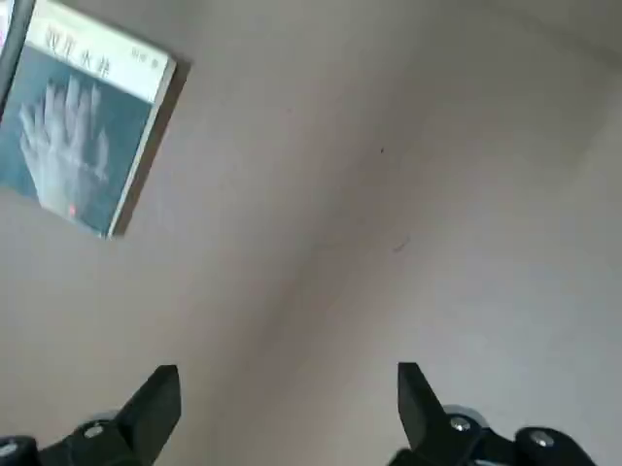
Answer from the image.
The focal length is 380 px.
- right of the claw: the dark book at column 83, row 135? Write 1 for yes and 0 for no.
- 0
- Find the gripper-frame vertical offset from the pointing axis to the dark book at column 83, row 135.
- up 13.4 cm
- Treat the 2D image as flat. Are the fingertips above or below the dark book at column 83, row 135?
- below
